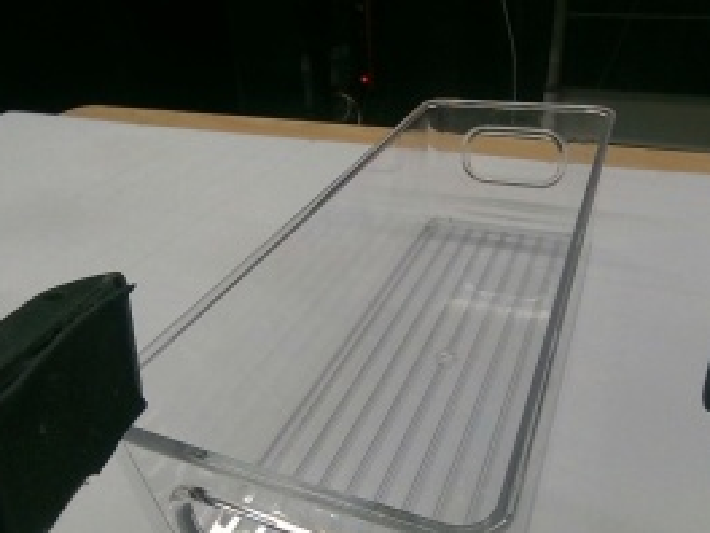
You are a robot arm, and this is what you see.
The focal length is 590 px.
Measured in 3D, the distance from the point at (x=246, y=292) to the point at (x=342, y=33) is 2.113 metres.
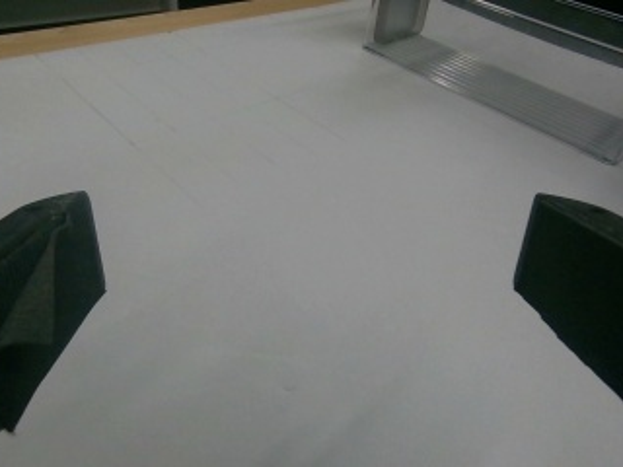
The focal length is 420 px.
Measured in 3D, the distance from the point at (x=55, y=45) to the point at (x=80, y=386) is 0.361 metres.
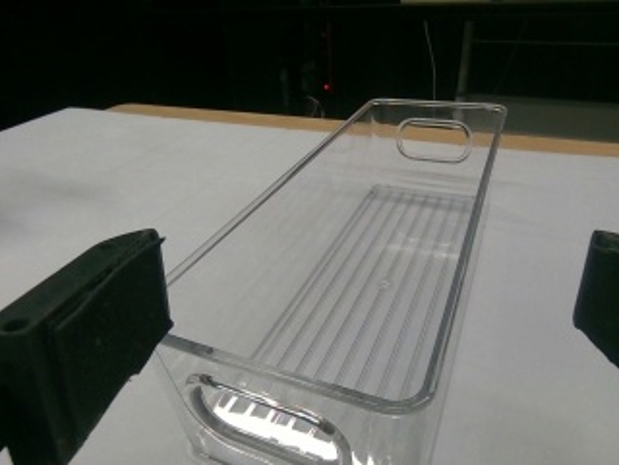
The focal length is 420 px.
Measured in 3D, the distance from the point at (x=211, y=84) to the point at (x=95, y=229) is 1.412 metres.
